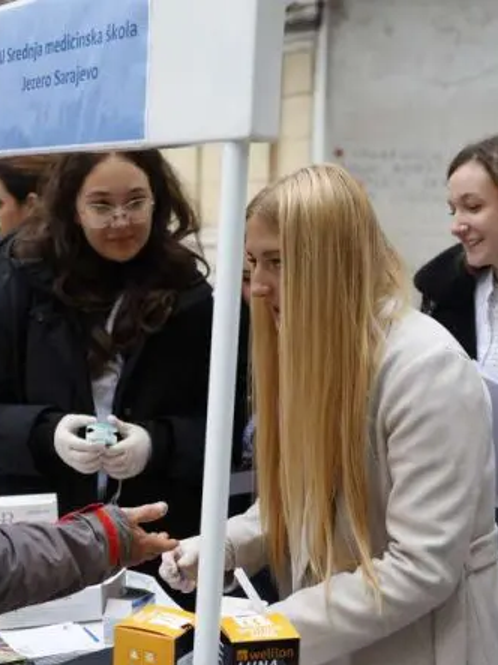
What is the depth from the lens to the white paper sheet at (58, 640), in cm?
164.8
